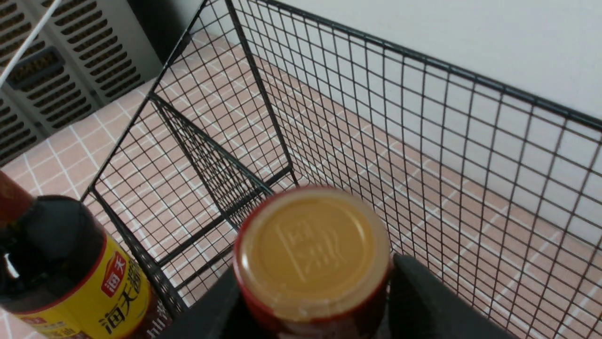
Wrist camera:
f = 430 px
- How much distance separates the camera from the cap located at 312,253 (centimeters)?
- 8.7 cm
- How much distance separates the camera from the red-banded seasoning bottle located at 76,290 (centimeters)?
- 21.7 cm
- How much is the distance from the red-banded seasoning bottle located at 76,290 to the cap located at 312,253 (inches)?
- 7.2 in
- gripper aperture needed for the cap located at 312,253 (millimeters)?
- 32 mm
